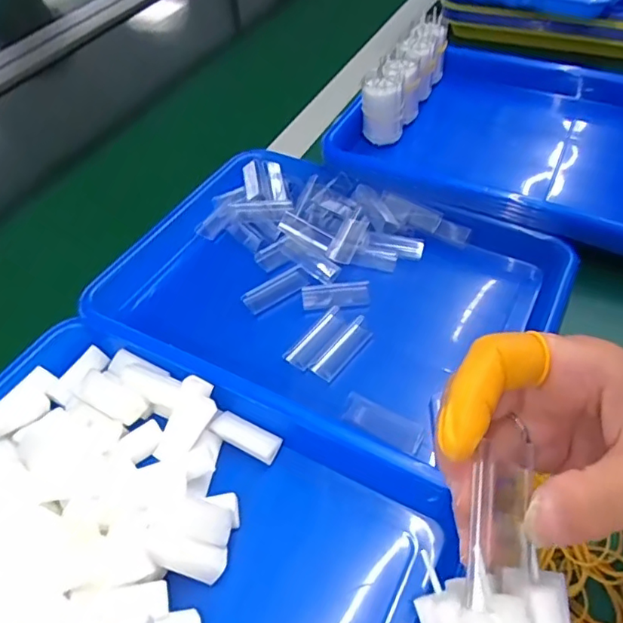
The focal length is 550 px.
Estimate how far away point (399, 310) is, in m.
0.419
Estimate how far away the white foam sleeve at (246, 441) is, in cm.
36.3
